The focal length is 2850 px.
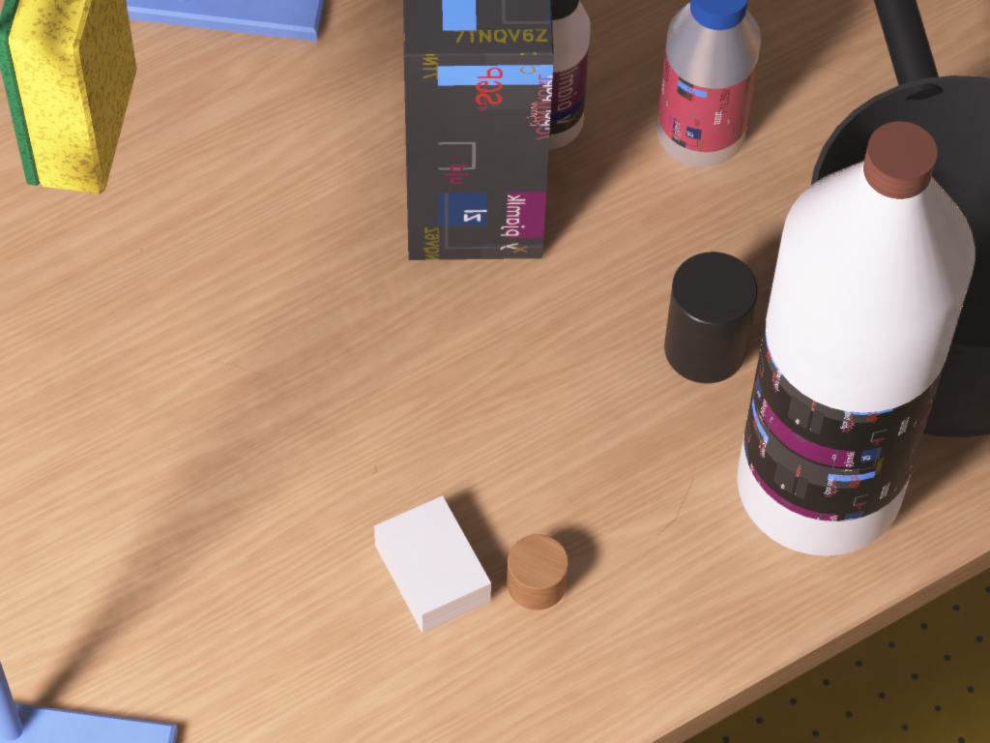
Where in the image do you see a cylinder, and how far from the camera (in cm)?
[537,572], 144.4 cm

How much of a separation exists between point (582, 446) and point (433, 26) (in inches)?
9.69

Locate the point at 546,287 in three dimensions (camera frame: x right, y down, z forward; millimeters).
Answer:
(28, -46, 1557)

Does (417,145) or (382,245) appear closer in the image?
(417,145)

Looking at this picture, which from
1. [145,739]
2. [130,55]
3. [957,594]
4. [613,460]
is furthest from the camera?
[957,594]

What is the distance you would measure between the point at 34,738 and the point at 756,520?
38.6 centimetres

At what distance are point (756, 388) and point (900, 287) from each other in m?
0.158

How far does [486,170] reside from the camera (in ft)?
4.882

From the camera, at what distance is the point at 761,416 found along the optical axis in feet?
4.619

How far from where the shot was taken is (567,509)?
1.491 meters

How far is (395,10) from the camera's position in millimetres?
1648

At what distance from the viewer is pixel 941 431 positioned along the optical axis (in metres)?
1.511

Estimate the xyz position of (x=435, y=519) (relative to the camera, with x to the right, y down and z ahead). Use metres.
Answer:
(-0.031, 0.076, 1.461)

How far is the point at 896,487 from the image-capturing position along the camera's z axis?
143.9cm

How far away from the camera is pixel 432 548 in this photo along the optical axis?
4.768 ft

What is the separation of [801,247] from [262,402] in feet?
1.181

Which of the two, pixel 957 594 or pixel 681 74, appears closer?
pixel 681 74

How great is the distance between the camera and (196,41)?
163.5cm
